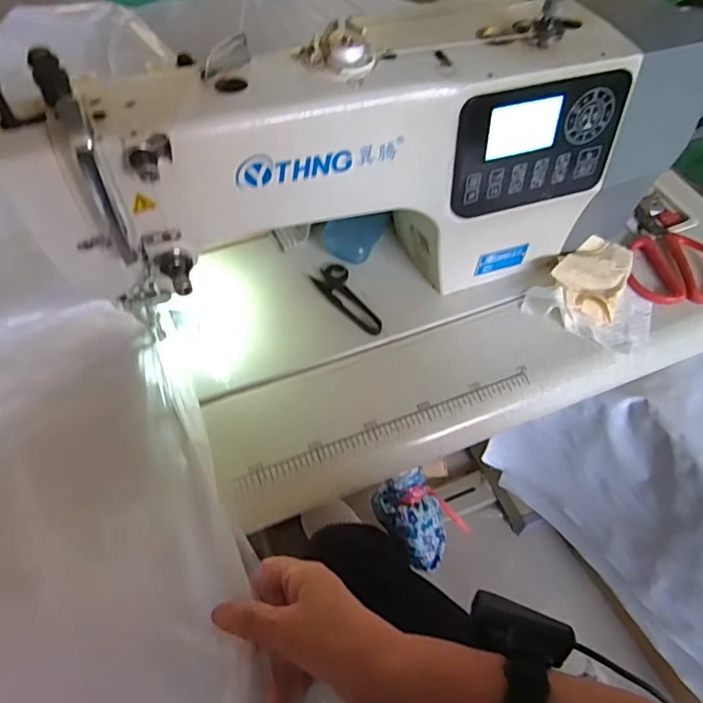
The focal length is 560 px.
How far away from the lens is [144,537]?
16.52 inches

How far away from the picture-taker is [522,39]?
413mm

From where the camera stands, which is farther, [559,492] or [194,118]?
[559,492]

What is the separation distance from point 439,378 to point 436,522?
0.823 ft

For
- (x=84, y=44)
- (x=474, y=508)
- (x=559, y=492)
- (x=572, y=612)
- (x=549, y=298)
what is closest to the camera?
(x=549, y=298)

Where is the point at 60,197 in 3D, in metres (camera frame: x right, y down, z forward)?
(-0.178, -0.095, 0.351)

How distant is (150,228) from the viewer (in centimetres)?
39.4

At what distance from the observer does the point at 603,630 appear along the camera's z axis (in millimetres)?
1073

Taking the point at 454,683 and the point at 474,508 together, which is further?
the point at 474,508

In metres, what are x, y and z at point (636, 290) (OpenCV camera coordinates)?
(0.301, -0.064, 0.579)

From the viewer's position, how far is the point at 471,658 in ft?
1.171

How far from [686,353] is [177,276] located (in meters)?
0.502

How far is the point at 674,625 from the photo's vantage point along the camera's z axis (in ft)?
2.702

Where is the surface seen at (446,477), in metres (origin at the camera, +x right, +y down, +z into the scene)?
(0.212, 0.282, 1.242)

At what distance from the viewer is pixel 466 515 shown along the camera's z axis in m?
1.231

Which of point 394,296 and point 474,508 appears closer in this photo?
point 394,296

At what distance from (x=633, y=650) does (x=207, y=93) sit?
1.166 metres

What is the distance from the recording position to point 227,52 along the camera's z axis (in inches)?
14.92

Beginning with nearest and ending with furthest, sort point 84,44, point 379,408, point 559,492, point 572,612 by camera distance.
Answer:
point 379,408 → point 559,492 → point 572,612 → point 84,44

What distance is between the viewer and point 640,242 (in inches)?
24.24

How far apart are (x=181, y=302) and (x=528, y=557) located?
0.947 m

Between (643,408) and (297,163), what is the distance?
2.035 ft

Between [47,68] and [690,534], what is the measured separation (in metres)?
0.879
